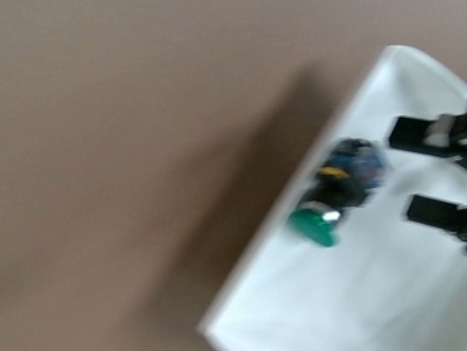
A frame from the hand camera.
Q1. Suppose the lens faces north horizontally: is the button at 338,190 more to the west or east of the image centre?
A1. east

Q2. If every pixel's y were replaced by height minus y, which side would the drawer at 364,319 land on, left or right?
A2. right

